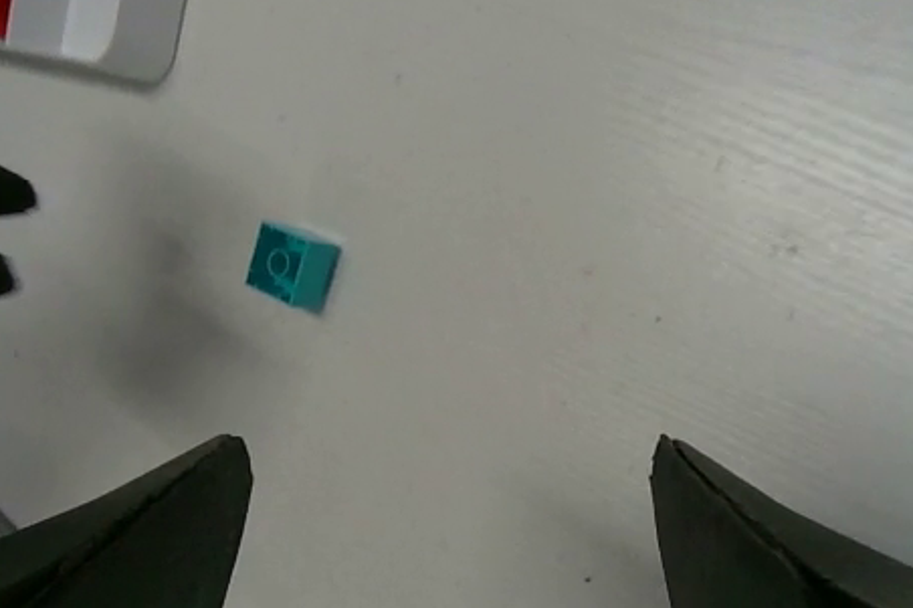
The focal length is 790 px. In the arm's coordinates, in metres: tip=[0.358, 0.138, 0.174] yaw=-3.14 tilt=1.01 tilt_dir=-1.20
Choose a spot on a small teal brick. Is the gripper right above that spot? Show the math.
Small teal brick: pixel (291, 267)
Spot straight below the gripper: (689, 423)
Offset right in the picture ≈ -0.177 m
Offset up in the picture ≈ 0.067 m
Picture right, in the arm's axes = (cos(yaw), sin(yaw)) = (cos(-3.14), sin(-3.14)) = (-1.000, -0.002)
Picture up, in the arm's axes = (-sin(yaw), cos(yaw)) = (0.002, -1.000)
Move = offset right * picture right + offset up * picture up = -0.177 * (-1.000, -0.002) + 0.067 * (0.002, -1.000) = (0.177, -0.067) m
New position = tip + move = (0.358, 0.138) + (0.177, -0.067) = (0.535, 0.071) m
Length of the move = sqrt(0.177^2 + (-0.067)^2) = 0.189 m
Lined up (within 0.02 m)? 0.189 >= 0.02, so no
